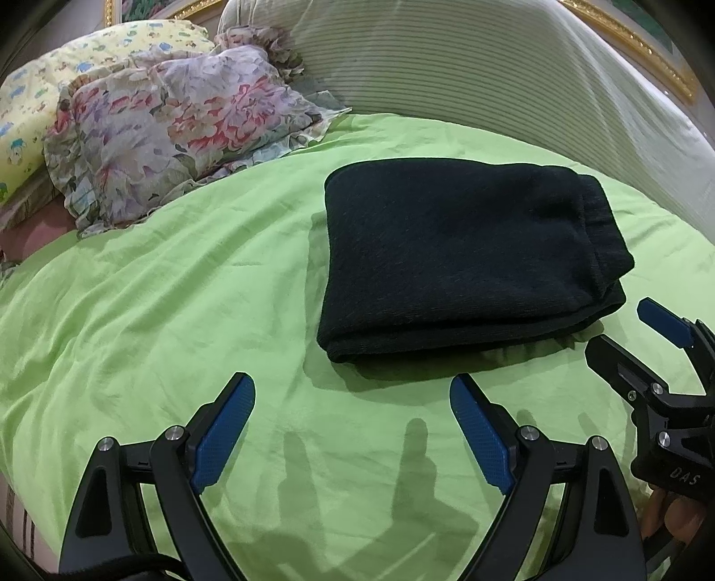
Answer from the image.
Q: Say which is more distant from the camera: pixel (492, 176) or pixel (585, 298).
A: Ranking pixel (492, 176) and pixel (585, 298) by depth, the farther comes out as pixel (492, 176).
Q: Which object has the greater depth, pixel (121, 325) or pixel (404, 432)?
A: In this photo, of pixel (121, 325) and pixel (404, 432), the more distant one is pixel (121, 325).
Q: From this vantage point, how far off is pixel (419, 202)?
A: Measured from the camera, pixel (419, 202) is 0.158 m away.
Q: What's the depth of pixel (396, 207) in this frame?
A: The camera is separated from pixel (396, 207) by 0.156 m.
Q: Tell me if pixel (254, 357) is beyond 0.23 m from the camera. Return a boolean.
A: false
